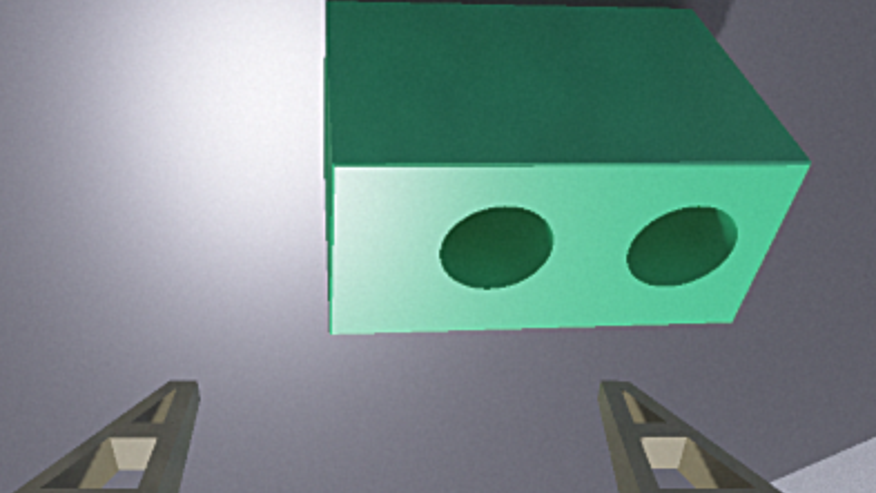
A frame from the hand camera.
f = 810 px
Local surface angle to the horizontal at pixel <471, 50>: 90°
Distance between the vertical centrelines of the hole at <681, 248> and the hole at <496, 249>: 4 cm
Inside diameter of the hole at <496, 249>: 2 cm
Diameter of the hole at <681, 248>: 2 cm
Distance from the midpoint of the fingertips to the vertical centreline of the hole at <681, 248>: 6 cm
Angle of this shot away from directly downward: 45°
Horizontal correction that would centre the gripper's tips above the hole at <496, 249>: 2 cm
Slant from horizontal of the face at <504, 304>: 0°
